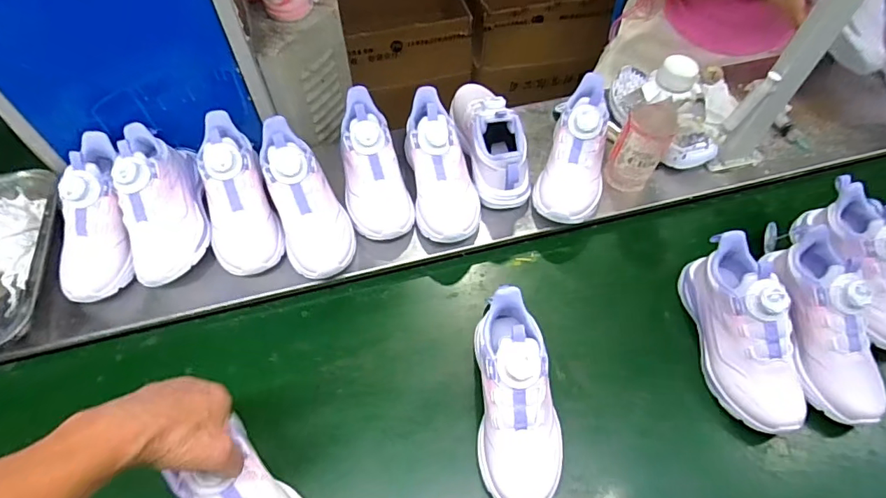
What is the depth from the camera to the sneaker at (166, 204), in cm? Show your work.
Edge pixels: (132, 122), (172, 282)
Physical span parallel to the image plane ≈ 20.5 cm
Span in pixels = √((172 − 132)² + (282 − 122)²) = 165 px
Focal length ≈ 500 px
Distance from the camera = focal length × physical span / span in pixels = 500 × 20.5 / 165 = 62.1 cm
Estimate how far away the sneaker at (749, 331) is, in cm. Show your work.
Edge pixels: (716, 235), (775, 434)
Physical span parallel to the image plane ≈ 23.8 cm
Span in pixels = √((775 − 716)² + (434 − 235)²) = 208 px
Distance from the camera = focal length × physical span / span in pixels = 500 × 23.8 / 208 = 57.2 cm
